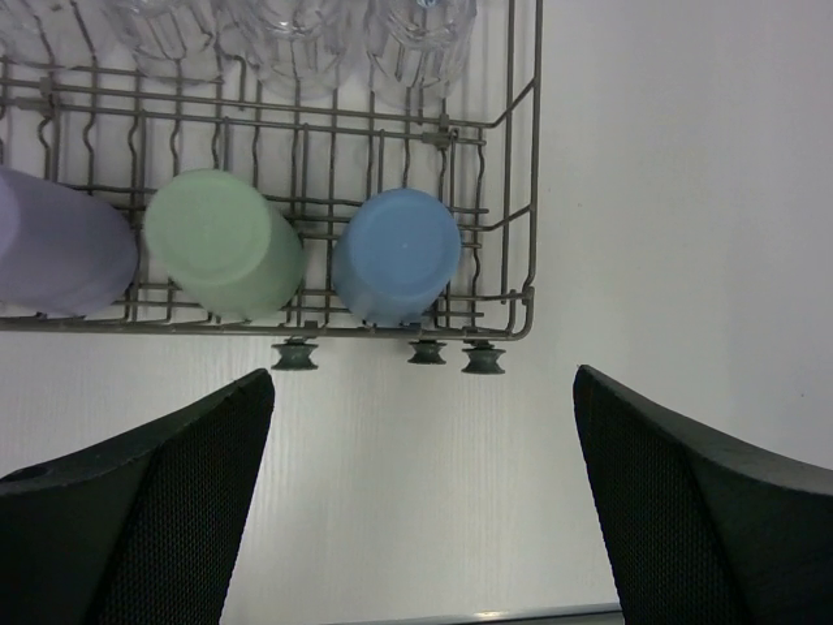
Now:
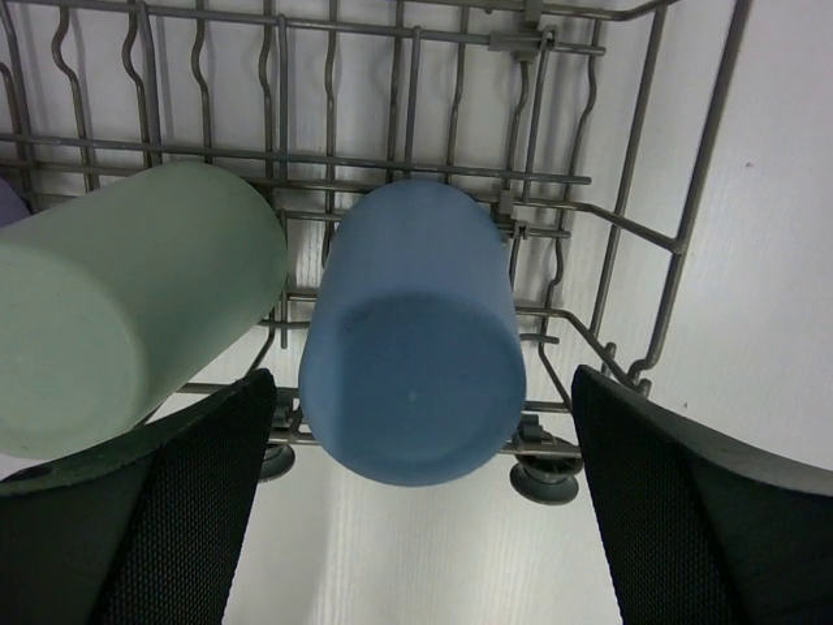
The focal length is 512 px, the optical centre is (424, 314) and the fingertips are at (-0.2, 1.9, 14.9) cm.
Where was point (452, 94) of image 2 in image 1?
[403, 166]
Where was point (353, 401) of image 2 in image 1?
[375, 248]
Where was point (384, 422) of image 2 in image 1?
[392, 259]
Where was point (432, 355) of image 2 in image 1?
[413, 223]
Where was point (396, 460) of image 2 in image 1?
[399, 281]
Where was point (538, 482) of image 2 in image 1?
[479, 359]
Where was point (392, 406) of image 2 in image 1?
[395, 250]
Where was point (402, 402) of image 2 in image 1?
[400, 249]
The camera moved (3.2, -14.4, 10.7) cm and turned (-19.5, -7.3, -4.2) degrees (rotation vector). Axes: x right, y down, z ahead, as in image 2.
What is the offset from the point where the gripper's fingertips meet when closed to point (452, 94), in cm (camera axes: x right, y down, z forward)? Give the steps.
Same point in image 1: (403, 166)
Lens distortion: small
Without the rotation = (403, 166) rotated by (19.5, 7.3, 4.2) degrees = (491, -53)
Disparity in y = -53 - 94 = -147 px
Pixels from centre = -53 - 314 = -367 px
Depth = (focal length × move down - pixels from centre × move ahead) / disparity = (512 × (-14.4) - (-367) × 10.7) / (-147) = (-7372.8 - (-3926.9)) / (-147) = -3445.9 / (-147) = 23.4 cm
Right of the camera = (x - centre x) × depth / focal length = (452 - 424) × 23.4 / 512 = 1.3 cm
Down from the camera = (y - centre y) × depth / focal length = (94 - 314) × 23.4 / 512 = -10.1 cm
From the fingertips = (right, down, depth) - fingertips = (1.3, -10.1, 23.4) - (-0.2, 1.9, 14.9) = (1.5, -12.0, 8.5) cm
Would closing now pinch that exact spot? no
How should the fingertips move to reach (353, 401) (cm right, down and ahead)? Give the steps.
Same point in image 1: (375, 248)
Lens distortion: small
Without the rotation = (375, 248) rotated by (19.5, 7.3, 4.2) degrees = (452, 54)
Disparity in y = 54 - 401 = -347 px
Pixels from centre = 54 - 314 = -260 px
Depth = (focal length × move down - pixels from centre × move ahead) / disparity = (512 × (-14.4) - (-260) × 10.7) / (-347) = (-7372.8 - (-2782)) / (-347) = -4590.8 / (-347) = 13.2 cm
Right of the camera = (x - centre x) × depth / focal length = (353 - 424) × 13.2 / 512 = -1.8 cm
Down from the camera = (y - centre y) × depth / focal length = (401 - 314) × 13.2 / 512 = 2.2 cm
From the fingertips = (right, down, depth) - fingertips = (-1.8, 2.2, 13.2) - (-0.2, 1.9, 14.9) = (-1.6, 0.3, -1.7) cm
Would closing now pinch that exact spot? maybe
